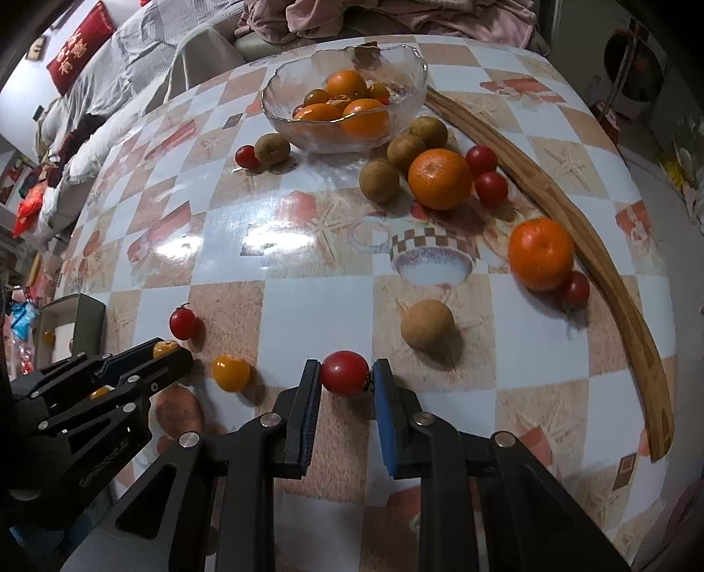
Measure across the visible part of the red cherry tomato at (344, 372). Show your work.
Actual size ≈ 2.1 cm
Opposite edges: (344, 350), (344, 397)
Apparent size = 397 − 350 = 47 px
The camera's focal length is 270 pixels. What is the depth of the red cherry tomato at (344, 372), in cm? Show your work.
Distance = focal length × actual size ÷ apparent size = 270 × 2.1 ÷ 47 = 12.1 cm
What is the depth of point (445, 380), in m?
0.126
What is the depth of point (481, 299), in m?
0.133
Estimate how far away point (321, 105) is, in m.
0.155
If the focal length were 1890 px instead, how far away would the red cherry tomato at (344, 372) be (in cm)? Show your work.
Distance = focal length × actual size ÷ apparent size = 1890 × 2.1 ÷ 47 = 84.4 cm
